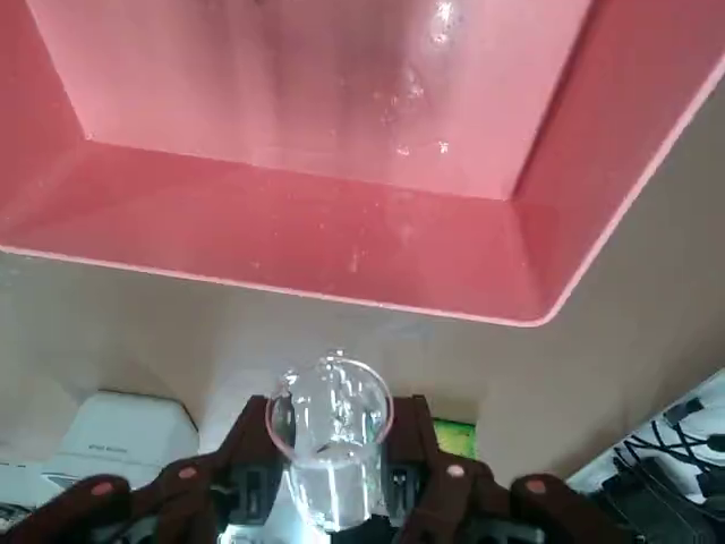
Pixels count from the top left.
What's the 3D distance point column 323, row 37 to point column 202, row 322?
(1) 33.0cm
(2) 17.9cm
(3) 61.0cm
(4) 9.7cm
1
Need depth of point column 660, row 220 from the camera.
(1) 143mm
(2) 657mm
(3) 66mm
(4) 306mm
4
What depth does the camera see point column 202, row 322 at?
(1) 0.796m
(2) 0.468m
2
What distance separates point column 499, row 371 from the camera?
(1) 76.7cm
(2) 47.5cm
2
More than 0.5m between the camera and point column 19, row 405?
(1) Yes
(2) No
1
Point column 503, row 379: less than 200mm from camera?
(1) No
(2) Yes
1
